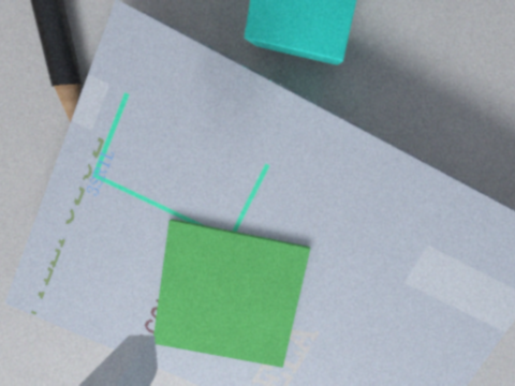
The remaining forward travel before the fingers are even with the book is 5 centimeters.
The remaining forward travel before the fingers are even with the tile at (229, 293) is 5 centimeters.
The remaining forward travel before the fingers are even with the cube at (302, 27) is 4 centimeters.
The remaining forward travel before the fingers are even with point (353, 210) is 5 centimeters.
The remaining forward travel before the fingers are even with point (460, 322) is 5 centimeters.
